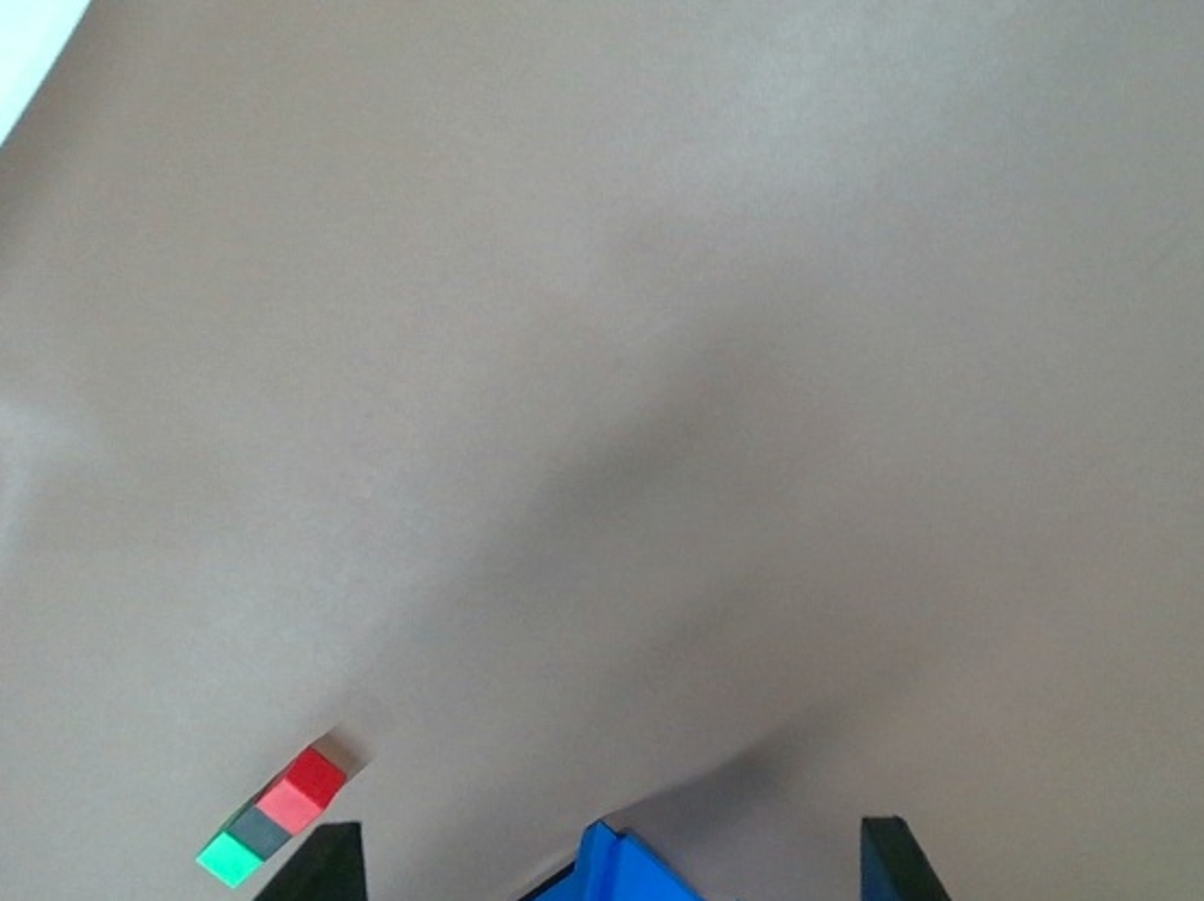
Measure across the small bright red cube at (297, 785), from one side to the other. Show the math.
Physical size ≈ 3.6 cm
Edges: (283, 772), (322, 810)
Apparent size = √((322 - 283)² + (810 - 772)²) = 54 px
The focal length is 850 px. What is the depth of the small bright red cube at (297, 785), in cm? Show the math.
Distance from the camera = focal length · physical size / apparent size = 850 · 3.6 / 54 = 56.7 cm
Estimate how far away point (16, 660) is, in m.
0.577
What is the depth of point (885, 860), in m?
0.132
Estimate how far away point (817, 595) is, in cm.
51.5
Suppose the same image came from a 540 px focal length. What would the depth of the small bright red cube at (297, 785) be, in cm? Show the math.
Distance from the camera = focal length · physical size / apparent size = 540 · 3.6 / 54 = 36.0 cm
